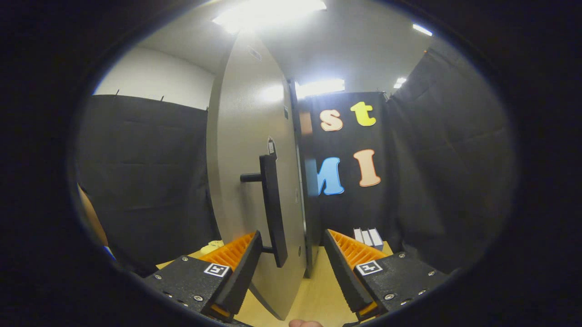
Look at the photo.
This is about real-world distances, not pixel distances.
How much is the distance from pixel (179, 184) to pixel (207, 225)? It's about 20.5 in.
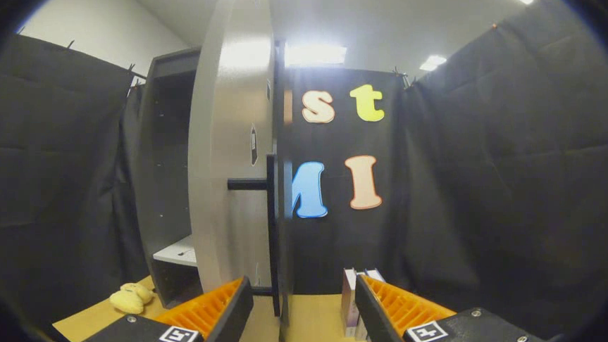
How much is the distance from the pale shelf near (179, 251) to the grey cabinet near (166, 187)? It's about 8.9 in.
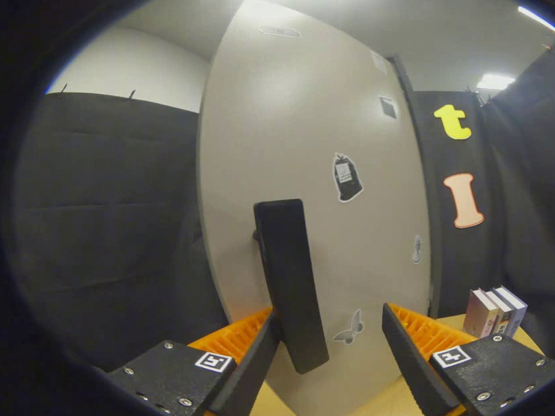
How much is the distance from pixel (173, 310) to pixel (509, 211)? It's about 71.2 in.
